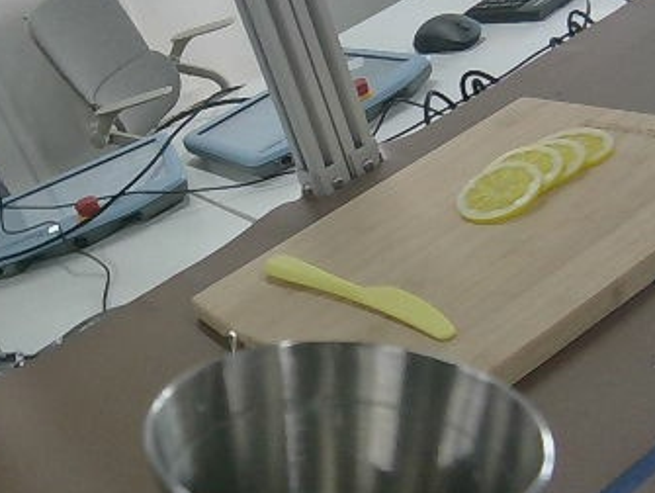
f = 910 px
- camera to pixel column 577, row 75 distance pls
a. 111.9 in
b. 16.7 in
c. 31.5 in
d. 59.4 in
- c.
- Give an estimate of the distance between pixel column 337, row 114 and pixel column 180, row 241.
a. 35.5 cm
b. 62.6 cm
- a.
